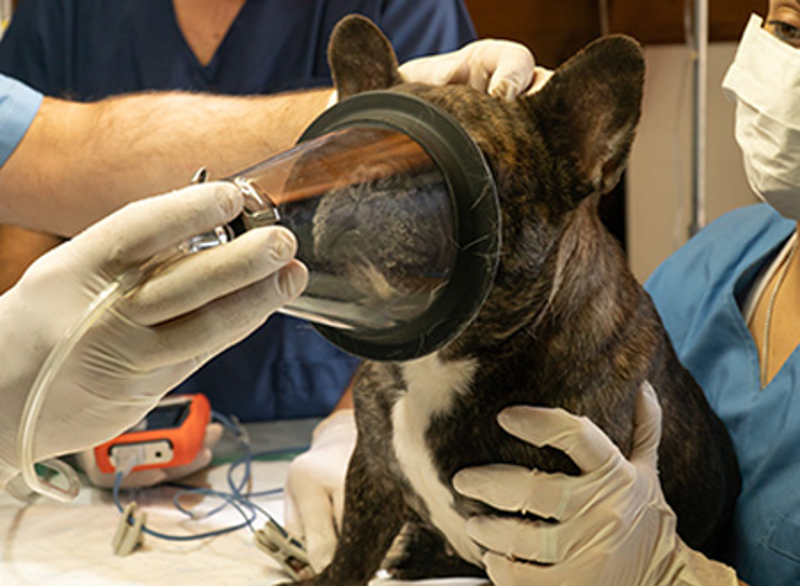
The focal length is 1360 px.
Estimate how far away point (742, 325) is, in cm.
97.2
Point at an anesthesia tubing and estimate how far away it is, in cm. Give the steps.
Pixel: (66, 352)
Opposite edges: (24, 476), (219, 228)
Size in pixels = √((219 − 24)² + (476 − 228)²) = 315 px
Real size ≈ 15.0 cm
Depth = focal length × real size / size in pixels = 1360 × 15.0 / 315 = 64.8 cm
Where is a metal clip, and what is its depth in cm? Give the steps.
Pixel: (285, 549)
Opposite edges: (264, 526), (310, 576)
Size in pixels = √((310 − 264)² + (576 − 526)²) = 68 px
Real size ≈ 4.6 cm
Depth = focal length × real size / size in pixels = 1360 × 4.6 / 68 = 92.0 cm
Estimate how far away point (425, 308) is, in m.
0.694
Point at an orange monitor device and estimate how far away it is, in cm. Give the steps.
Pixel: (160, 435)
Opposite edges: (98, 467), (210, 411)
Size in pixels = √((210 − 98)² + (467 − 411)²) = 125 px
Real size ≈ 9.5 cm
Depth = focal length × real size / size in pixels = 1360 × 9.5 / 125 = 103.4 cm
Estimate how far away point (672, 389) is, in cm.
88.3
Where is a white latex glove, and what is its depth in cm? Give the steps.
Pixel: (320, 487)
Opposite edges: (315, 570), (335, 412)
Size in pixels = √((335 − 315)² + (570 − 412)²) = 159 px
Real size ≈ 11.3 cm
Depth = focal length × real size / size in pixels = 1360 × 11.3 / 159 = 96.7 cm
